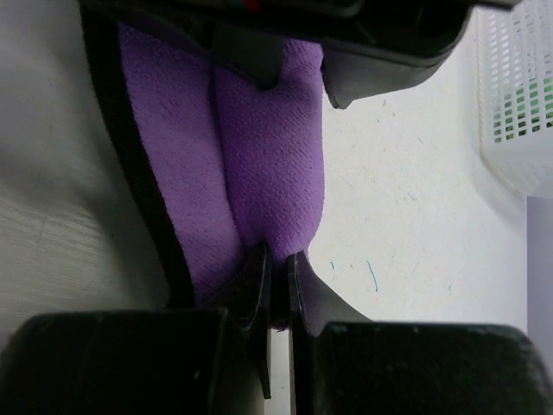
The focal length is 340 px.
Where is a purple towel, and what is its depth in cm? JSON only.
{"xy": [235, 149], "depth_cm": 13.0}
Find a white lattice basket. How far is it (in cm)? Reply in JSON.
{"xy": [515, 41], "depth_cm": 41.3}
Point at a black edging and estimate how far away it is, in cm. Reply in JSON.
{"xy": [100, 32], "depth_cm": 11.6}
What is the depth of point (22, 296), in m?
0.102
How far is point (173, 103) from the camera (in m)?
0.126
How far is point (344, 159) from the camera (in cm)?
22.3
